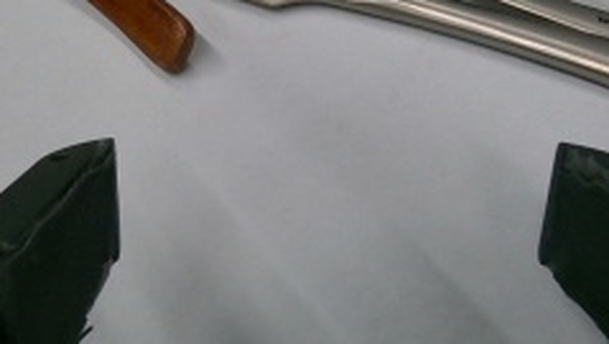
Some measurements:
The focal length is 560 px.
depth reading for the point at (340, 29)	164 mm
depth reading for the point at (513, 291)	122 mm
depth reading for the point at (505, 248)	127 mm
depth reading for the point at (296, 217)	132 mm
